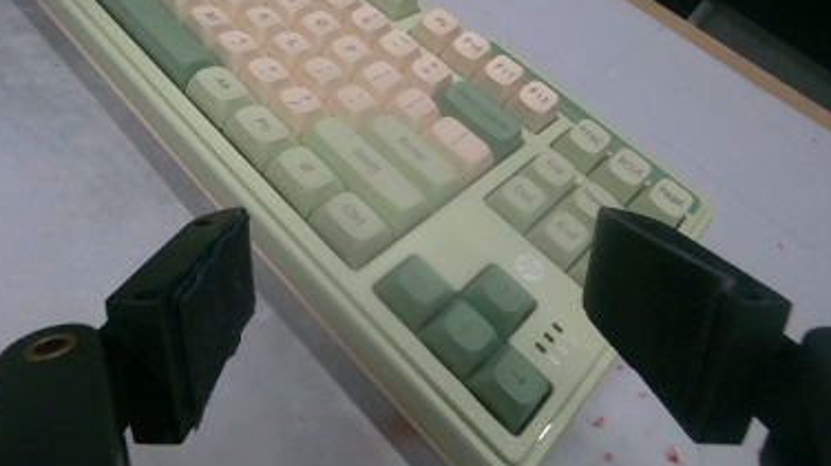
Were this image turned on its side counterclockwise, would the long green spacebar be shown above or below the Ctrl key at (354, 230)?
below
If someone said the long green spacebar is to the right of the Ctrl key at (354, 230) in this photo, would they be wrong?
yes
